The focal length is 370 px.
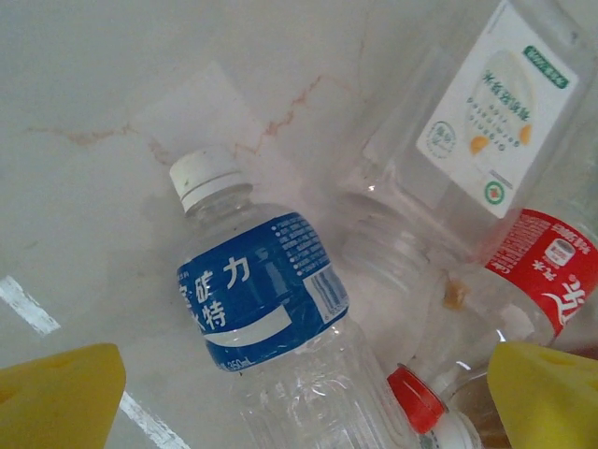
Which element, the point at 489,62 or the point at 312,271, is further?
the point at 489,62

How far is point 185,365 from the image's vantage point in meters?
0.18

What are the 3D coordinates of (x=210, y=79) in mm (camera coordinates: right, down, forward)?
(-44, -71, 182)

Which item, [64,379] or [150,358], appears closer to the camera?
[64,379]

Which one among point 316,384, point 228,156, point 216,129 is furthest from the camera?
point 216,129

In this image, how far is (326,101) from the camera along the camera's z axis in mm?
201

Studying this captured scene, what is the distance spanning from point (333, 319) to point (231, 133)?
0.346 feet

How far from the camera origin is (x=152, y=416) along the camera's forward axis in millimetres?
179

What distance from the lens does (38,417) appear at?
6.6 cm

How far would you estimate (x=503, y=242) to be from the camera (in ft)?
0.64

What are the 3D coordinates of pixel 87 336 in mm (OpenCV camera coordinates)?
(-98, 52, 169)

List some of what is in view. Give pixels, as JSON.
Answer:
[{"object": "blue-labelled clear plastic bottle", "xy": [262, 299]}]

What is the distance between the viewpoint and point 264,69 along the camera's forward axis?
190 mm

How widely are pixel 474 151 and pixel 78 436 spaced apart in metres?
0.18

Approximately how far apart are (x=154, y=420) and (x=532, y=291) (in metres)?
0.19

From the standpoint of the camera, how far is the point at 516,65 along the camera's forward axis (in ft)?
0.57

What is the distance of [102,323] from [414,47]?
22.5cm

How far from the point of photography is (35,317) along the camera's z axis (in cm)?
16.3
